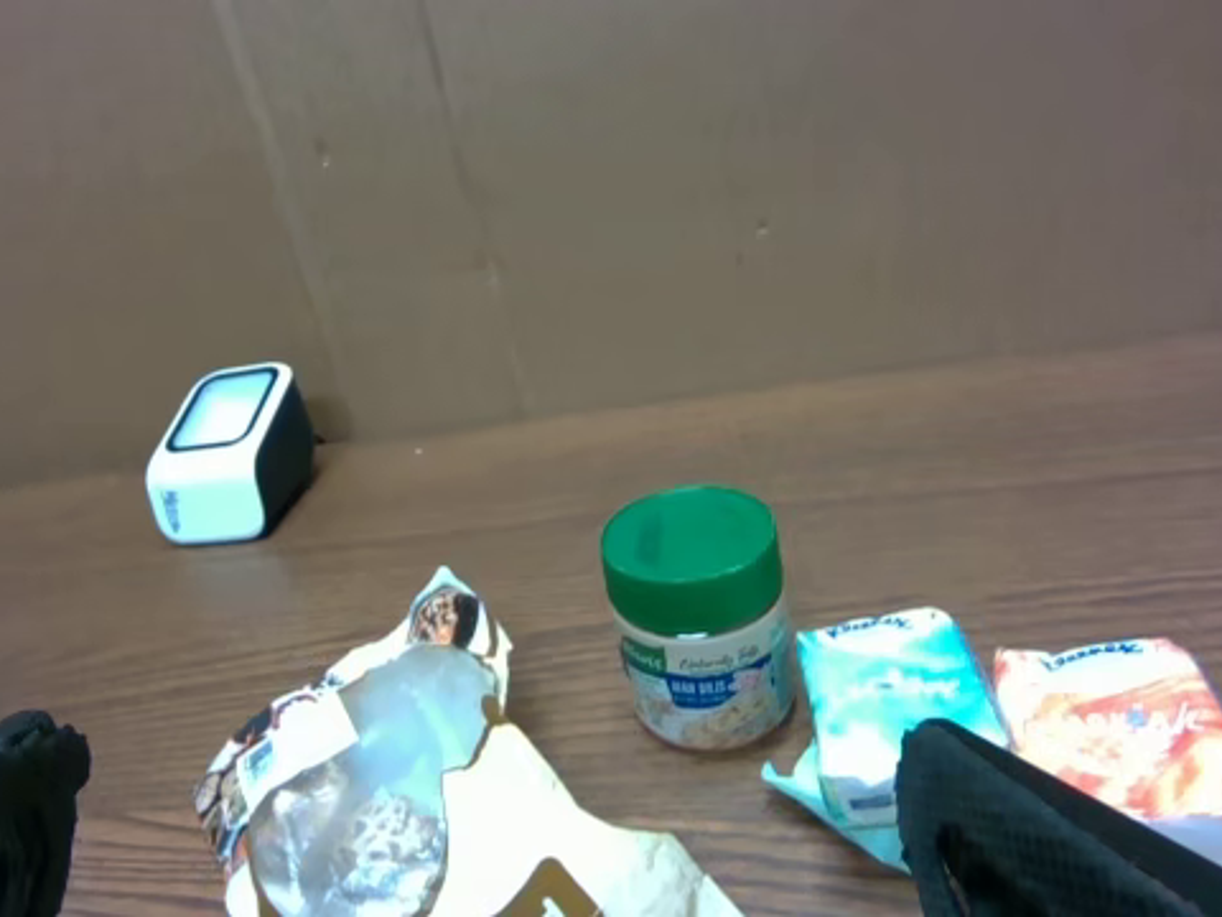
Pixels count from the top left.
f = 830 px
Would you say the green lid at (691,543) is narrower than 4 cm? Format: JSON
Answer:
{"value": false}
Seen from the wrist camera, is moving the green lid at (691,543) toward the snack bag at (1113,714) a move to the right or to the left? Format: JSON
Answer:
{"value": "right"}
From what you can see on screen, is the snack bag at (1113,714) up or down from the green lid at (691,543)? Format: JSON
Answer:
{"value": "down"}
